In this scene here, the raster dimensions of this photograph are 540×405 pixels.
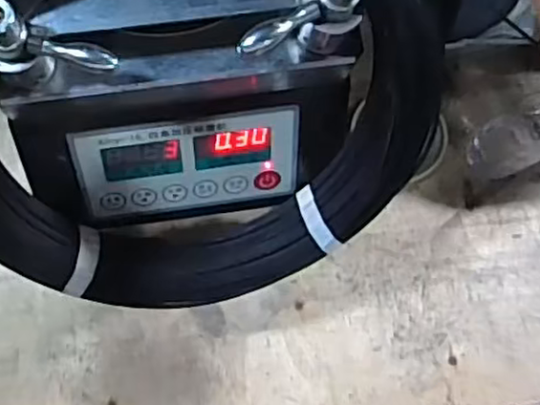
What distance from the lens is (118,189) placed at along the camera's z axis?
0.46m

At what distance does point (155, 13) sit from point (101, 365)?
1.126 ft

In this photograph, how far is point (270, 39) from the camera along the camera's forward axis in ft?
1.15

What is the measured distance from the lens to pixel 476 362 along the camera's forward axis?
0.60 metres

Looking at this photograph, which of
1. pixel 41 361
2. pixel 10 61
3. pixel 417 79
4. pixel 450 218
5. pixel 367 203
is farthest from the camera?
pixel 450 218

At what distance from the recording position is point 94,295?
46.3cm

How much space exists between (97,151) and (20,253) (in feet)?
0.27

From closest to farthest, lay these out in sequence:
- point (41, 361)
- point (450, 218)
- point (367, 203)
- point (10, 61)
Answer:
1. point (10, 61)
2. point (367, 203)
3. point (41, 361)
4. point (450, 218)

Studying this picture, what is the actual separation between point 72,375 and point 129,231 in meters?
0.13

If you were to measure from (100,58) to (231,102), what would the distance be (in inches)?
5.09

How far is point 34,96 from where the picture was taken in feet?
1.19

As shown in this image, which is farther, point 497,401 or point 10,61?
point 497,401

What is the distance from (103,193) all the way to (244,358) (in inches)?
8.31

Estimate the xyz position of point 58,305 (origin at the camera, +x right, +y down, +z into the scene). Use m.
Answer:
(-0.184, 0.088, 0.571)

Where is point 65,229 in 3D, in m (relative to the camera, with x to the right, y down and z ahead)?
(-0.138, 0.018, 0.439)

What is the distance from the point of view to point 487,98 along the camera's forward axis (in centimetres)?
64.8

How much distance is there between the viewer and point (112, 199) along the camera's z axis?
46.2 centimetres

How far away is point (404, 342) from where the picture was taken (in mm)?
603

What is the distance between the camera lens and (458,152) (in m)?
0.63

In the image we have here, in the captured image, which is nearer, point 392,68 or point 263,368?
point 392,68

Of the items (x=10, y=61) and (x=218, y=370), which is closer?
(x=10, y=61)

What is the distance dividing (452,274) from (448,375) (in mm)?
87

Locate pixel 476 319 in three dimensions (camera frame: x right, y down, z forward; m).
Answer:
(0.179, 0.101, 0.611)
